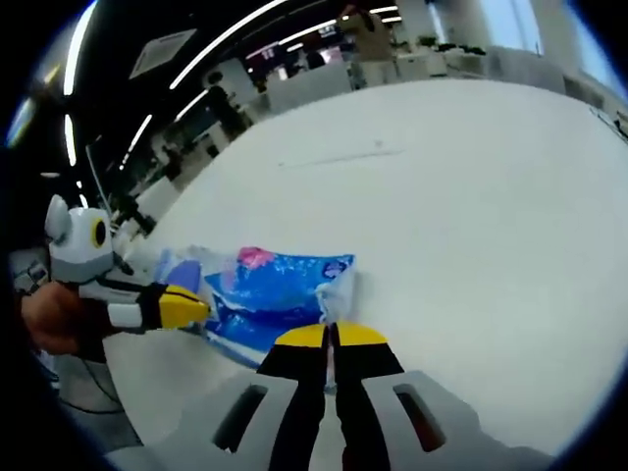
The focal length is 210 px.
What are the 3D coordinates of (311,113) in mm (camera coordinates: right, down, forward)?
(-42, -421, 664)

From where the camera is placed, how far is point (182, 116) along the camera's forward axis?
308.3 cm

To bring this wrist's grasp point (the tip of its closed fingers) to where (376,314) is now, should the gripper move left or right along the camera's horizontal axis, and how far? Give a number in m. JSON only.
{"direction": "right", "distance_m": 0.029}

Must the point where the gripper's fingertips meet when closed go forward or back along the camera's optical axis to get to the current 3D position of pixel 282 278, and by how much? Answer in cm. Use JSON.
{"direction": "forward", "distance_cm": 4.5}

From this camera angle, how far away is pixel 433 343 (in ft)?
0.37

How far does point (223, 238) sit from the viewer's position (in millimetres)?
298

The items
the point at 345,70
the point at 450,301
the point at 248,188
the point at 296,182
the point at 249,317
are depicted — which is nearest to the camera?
the point at 450,301

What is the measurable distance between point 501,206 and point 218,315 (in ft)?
0.99

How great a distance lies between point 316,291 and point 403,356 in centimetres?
8.0

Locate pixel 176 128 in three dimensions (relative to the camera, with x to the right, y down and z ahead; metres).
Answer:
(-3.096, -2.155, 3.166)

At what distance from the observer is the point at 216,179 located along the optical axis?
0.55 meters

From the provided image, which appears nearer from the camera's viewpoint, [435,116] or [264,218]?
[264,218]

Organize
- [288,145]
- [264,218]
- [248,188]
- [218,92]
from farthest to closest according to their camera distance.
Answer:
[218,92], [288,145], [248,188], [264,218]

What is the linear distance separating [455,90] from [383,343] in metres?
0.69

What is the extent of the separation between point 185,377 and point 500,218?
37.1cm

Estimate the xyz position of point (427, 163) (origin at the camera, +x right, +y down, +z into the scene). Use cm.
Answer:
(13.8, -8.9, 24.1)

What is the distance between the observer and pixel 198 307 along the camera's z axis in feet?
0.48

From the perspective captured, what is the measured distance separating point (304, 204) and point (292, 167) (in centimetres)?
13.3

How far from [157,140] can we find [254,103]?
2728mm

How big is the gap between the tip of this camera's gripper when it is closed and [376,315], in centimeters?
3.4

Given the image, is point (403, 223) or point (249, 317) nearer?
point (249, 317)

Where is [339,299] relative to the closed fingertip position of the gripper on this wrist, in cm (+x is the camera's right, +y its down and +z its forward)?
(0.0, -0.6, 1.4)

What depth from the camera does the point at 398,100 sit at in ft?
1.53

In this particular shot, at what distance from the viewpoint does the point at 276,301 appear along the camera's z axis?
0.16m

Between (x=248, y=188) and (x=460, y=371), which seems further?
(x=248, y=188)

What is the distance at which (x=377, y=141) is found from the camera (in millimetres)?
326

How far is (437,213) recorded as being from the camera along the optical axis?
184 millimetres
